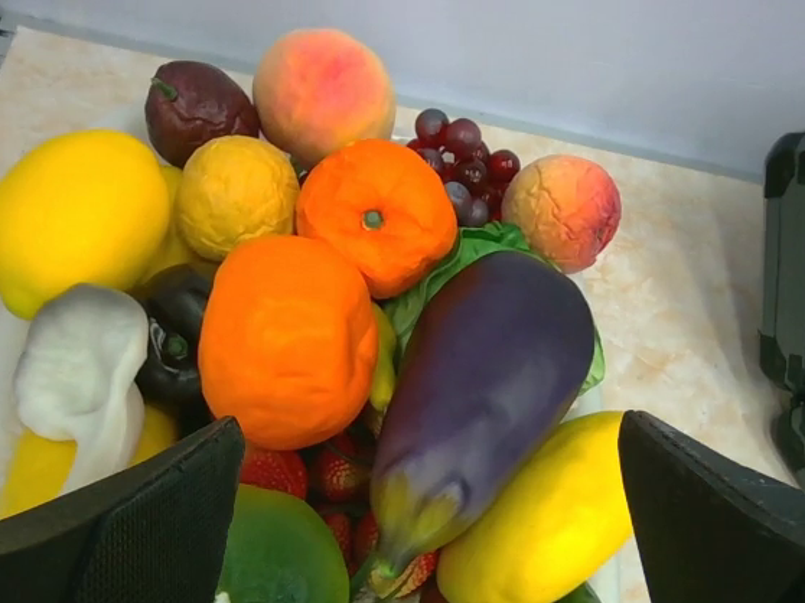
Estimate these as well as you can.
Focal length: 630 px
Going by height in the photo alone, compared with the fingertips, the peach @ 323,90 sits higher.
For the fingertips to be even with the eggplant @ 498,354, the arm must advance 7.0cm.
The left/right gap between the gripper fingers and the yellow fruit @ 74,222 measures 14.1cm left.
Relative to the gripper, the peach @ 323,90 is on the left.
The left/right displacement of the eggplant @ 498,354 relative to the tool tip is 2.4cm right.
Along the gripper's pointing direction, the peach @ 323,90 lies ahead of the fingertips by 22.1cm.
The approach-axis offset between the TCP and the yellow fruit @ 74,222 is 11.2cm.
